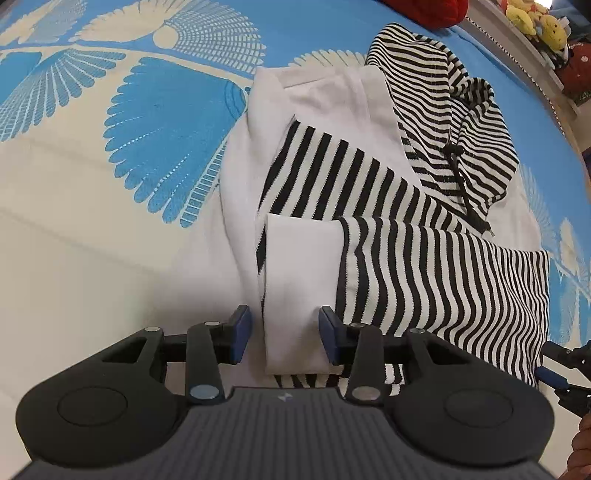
The depth of the spot at x=252, y=48 is 10.1 inches.
The depth of the spot at x=159, y=250 is 7.0 inches.
The depth of the spot at x=94, y=61 is 7.9 inches.
